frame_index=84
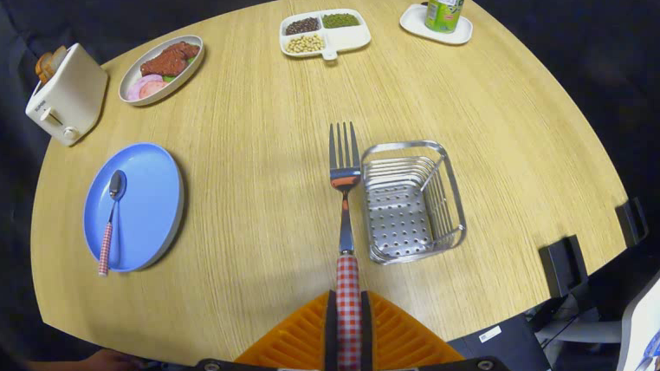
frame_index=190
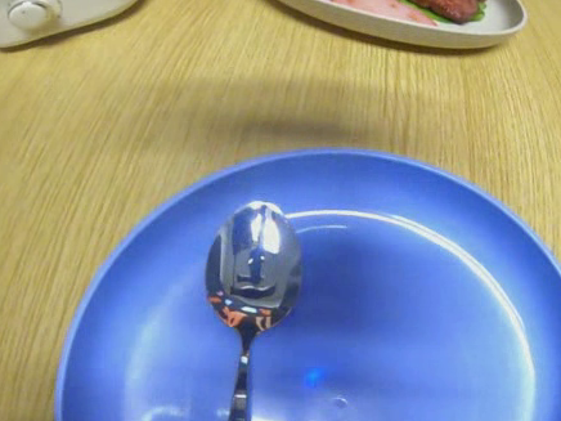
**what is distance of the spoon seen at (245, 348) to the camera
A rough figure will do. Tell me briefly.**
Estimated at 0.15 metres.

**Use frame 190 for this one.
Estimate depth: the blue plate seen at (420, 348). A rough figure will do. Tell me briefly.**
Roughly 0.15 metres.

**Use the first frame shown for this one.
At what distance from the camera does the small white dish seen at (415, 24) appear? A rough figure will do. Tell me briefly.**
Depth: 0.43 metres.

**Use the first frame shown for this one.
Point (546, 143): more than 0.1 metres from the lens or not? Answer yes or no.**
Yes.

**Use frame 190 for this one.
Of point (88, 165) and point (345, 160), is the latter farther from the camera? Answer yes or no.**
No.

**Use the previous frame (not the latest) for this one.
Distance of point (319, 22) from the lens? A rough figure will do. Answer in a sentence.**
It's about 0.43 metres away.

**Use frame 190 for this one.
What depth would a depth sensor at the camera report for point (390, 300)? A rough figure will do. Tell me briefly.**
Depth: 0.16 metres.

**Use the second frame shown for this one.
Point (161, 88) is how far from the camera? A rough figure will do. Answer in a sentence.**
I'd say 0.23 metres.

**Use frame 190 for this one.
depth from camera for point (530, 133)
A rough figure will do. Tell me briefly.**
Roughly 0.22 metres from the viewpoint.

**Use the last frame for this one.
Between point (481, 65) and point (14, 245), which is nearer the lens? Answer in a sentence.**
Point (14, 245) is closer to the camera.

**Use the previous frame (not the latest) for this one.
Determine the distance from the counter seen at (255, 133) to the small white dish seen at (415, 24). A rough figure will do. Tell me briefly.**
0.37 metres

